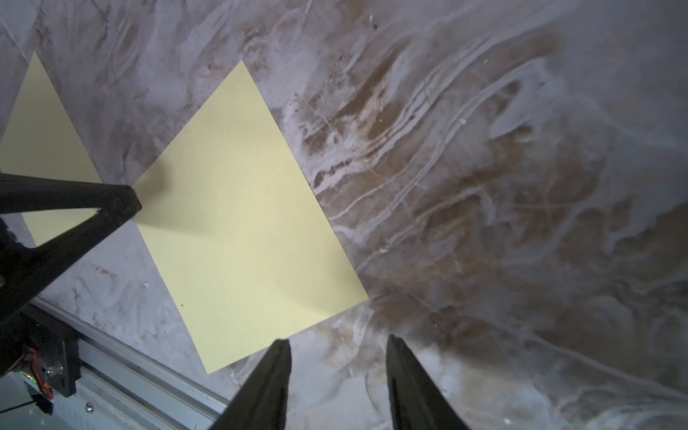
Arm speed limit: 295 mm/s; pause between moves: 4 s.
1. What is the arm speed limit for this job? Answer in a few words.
295 mm/s
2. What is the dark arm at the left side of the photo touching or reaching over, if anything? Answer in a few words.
The edge of a yellow sheet
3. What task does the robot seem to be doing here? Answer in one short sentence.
It seems to be handling flat yellow sheets on a marbled surface.
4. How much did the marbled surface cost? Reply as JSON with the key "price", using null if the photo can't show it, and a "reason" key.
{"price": null, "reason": "The photo can't show what the surface cost."}
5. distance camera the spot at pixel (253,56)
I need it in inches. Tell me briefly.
Estimated at 5.4 inches.
